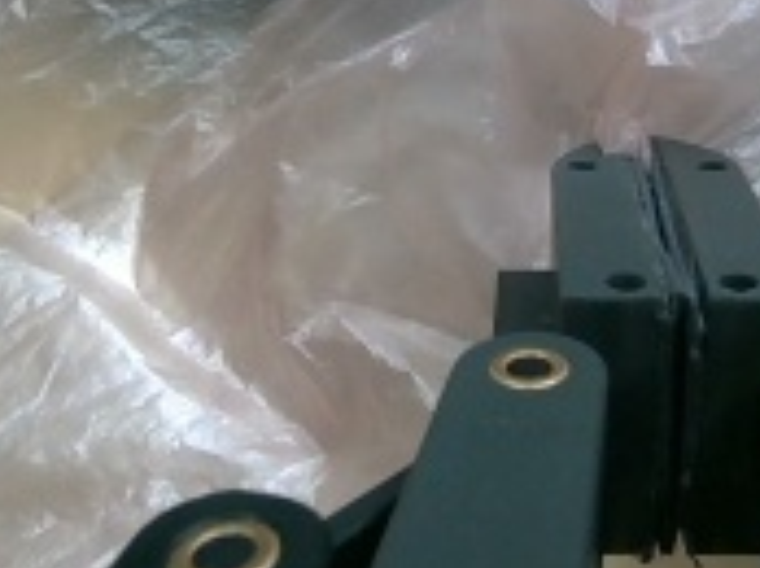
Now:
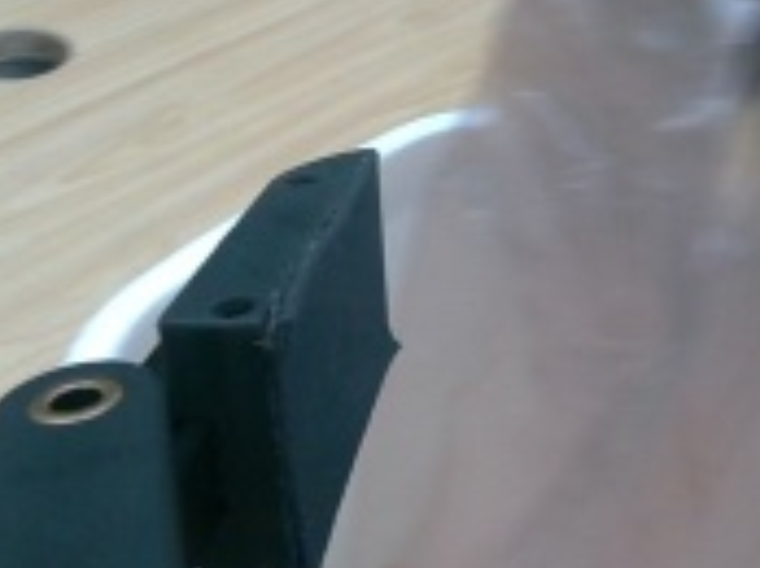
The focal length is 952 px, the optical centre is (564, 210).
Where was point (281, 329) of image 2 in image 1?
on the gripper
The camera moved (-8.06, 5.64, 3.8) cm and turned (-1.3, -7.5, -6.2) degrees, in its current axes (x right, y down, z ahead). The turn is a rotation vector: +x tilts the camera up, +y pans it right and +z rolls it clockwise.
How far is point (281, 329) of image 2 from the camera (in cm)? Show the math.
In image 1: it moves with the camera, so can't triangulate
Estimated depth ≈ 7.5 cm
